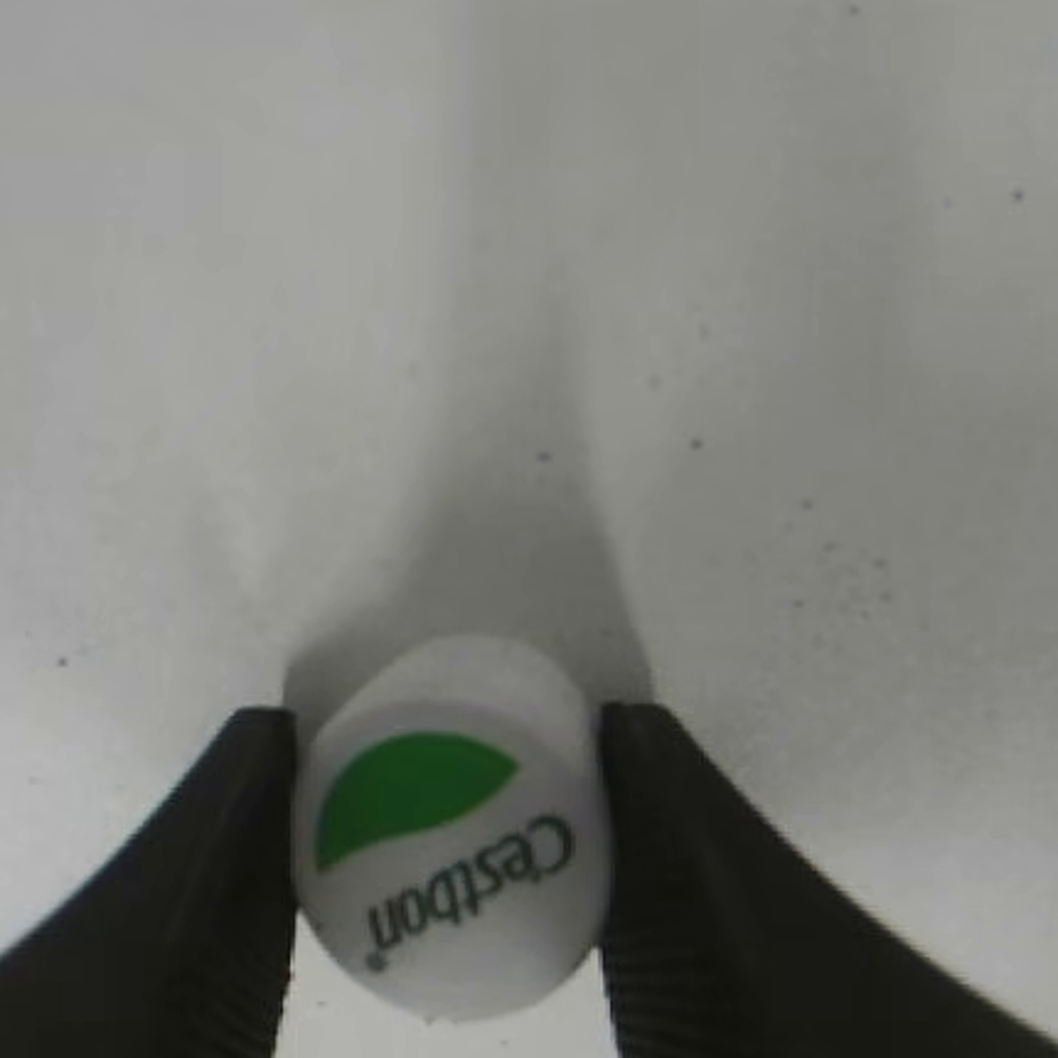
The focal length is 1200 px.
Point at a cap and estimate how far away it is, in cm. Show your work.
Location: (451, 855)
Edge pixels: (452, 638), (452, 1022)
Size in the image = 1022 − 638 = 384 px
Physical size ≈ 3.5 cm
Distance from the camera = focal length × physical size ÷ size in the image = 1200 × 3.5 ÷ 384 = 10.9 cm
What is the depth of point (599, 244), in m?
0.103
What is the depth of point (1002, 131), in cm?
9.7
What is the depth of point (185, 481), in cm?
11.3
